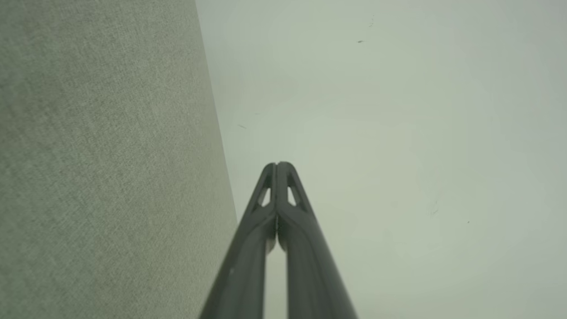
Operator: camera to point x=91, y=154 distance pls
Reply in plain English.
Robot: 16.9 cm or so.
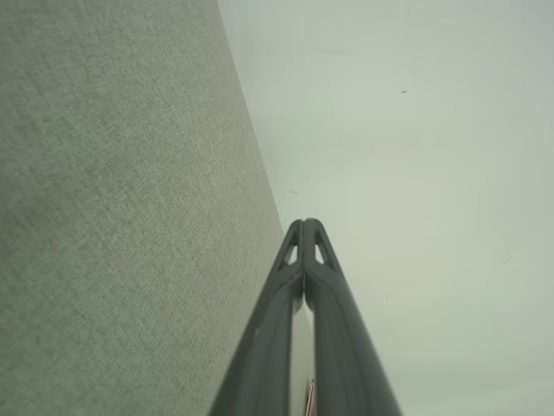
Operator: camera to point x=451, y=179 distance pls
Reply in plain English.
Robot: 51.6 cm or so.
